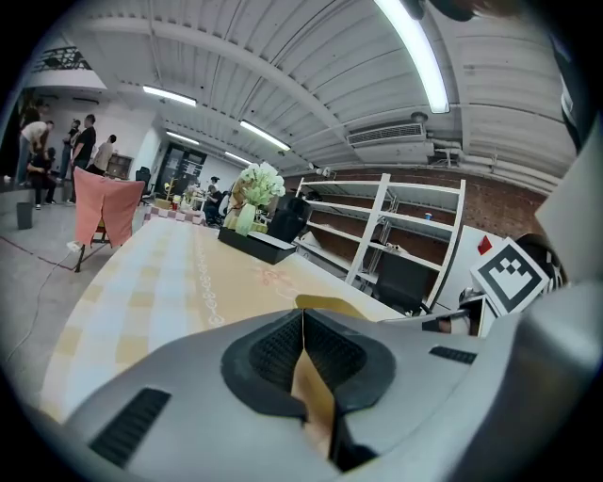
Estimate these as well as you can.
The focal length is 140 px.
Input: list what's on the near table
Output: A yellow and white tablecloth, a vase of pale flowers and a low black tray or box.
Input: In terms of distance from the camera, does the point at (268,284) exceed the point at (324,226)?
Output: no
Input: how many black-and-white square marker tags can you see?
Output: just one
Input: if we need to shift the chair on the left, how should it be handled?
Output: Move it by its frame and go slowly so the pink cover doesn't snag or slip off.
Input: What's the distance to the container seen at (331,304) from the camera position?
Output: 0.7ft
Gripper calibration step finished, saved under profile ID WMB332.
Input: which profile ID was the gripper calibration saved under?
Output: It was saved under profile ID WMB332.
